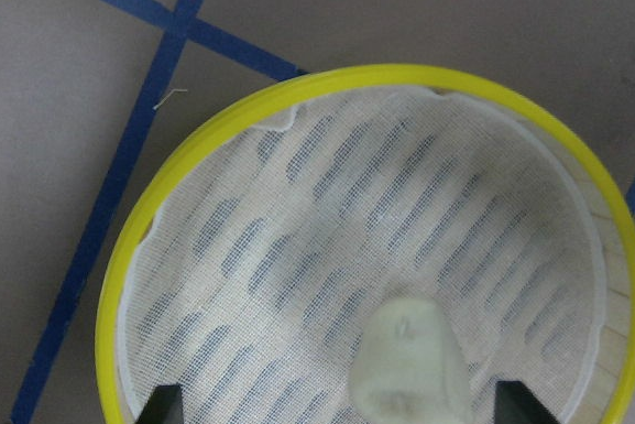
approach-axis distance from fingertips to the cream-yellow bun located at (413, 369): 0.079 meters
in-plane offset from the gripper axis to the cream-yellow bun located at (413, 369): 0.043 meters to the right and 0.026 meters down
